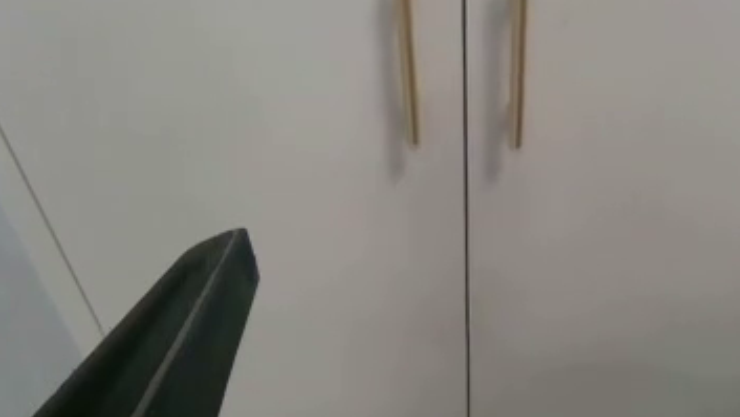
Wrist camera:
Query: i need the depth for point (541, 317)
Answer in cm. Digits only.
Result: 66.9
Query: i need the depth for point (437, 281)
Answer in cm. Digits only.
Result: 66.2
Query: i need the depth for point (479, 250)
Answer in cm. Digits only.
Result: 63.2
